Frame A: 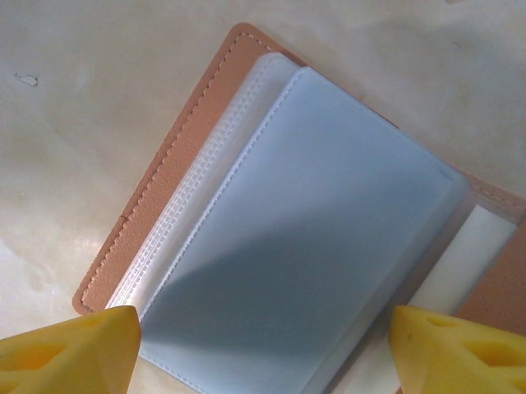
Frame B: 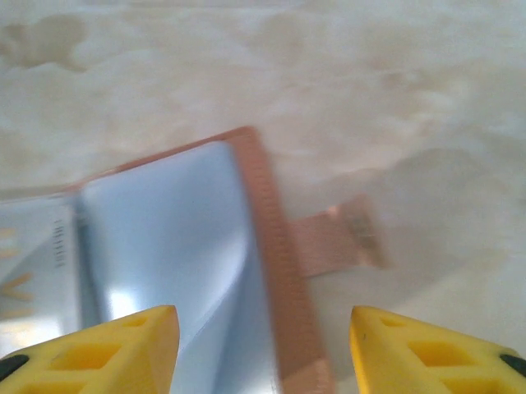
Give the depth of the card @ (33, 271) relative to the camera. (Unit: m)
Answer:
0.121
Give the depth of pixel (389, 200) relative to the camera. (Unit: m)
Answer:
0.123
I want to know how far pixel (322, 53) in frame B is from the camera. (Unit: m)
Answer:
0.133
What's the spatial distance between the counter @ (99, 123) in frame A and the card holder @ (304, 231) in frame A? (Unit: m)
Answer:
0.073
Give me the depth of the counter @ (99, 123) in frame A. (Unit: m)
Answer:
0.103
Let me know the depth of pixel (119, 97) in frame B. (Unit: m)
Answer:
0.139
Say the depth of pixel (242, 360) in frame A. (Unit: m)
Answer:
0.095
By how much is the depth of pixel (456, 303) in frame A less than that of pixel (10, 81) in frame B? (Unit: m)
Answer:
0.047
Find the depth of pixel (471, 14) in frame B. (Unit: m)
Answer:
0.129
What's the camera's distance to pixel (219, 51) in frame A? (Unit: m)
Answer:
0.101
